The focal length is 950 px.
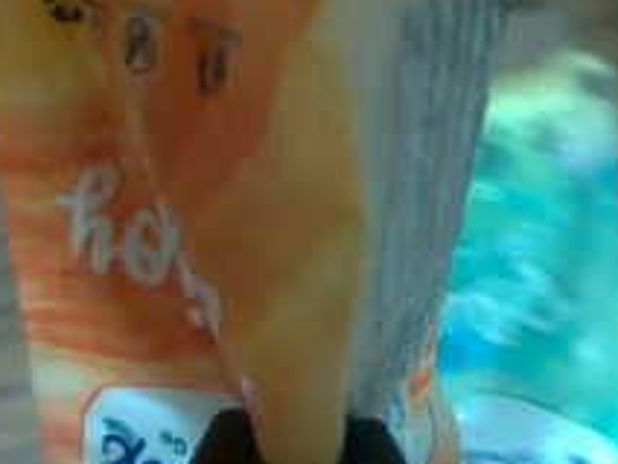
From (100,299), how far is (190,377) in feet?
0.046

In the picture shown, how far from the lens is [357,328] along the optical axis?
8.5 cm

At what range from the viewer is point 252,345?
84 millimetres

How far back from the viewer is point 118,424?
0.115 metres

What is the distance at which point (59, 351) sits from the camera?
11.7 cm

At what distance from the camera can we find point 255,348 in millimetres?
84

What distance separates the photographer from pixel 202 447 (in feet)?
0.282

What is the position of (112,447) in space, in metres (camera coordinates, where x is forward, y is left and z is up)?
(0.117, 0.023, -0.025)

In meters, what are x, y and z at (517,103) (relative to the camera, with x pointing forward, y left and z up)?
(0.119, -0.026, 0.016)

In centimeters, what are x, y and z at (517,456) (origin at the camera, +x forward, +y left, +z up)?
(14.0, -3.0, -3.2)

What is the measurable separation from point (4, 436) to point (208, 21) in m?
0.108

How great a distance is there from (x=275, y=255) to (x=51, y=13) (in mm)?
38

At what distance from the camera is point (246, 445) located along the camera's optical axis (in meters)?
0.085

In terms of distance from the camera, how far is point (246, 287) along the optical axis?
84mm

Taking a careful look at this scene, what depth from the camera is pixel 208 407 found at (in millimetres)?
108
